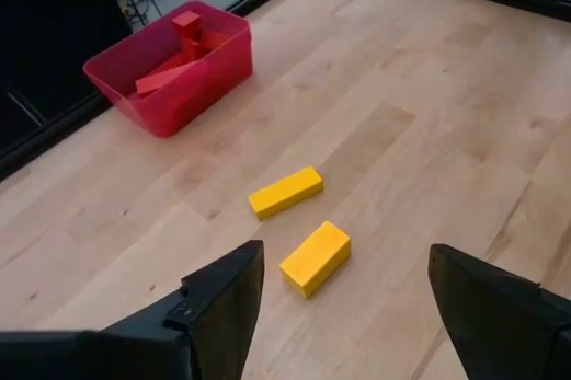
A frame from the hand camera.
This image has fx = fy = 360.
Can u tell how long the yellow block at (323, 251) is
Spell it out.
Sixty-two millimetres.

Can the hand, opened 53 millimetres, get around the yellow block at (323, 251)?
Yes.

